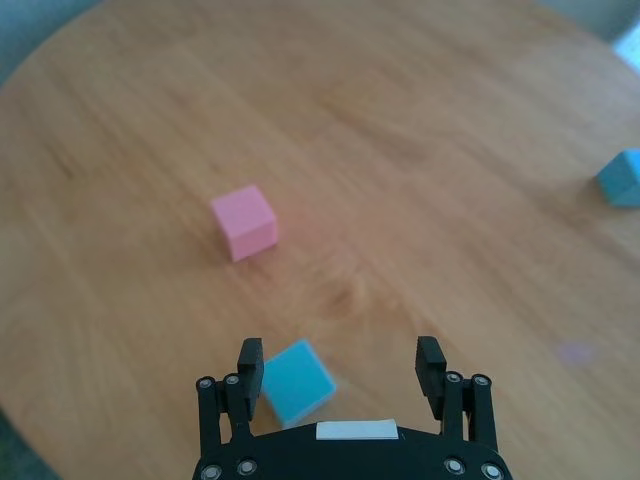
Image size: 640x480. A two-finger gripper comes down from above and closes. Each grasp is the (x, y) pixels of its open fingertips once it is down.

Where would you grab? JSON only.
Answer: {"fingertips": [[205, 247], [281, 215]]}

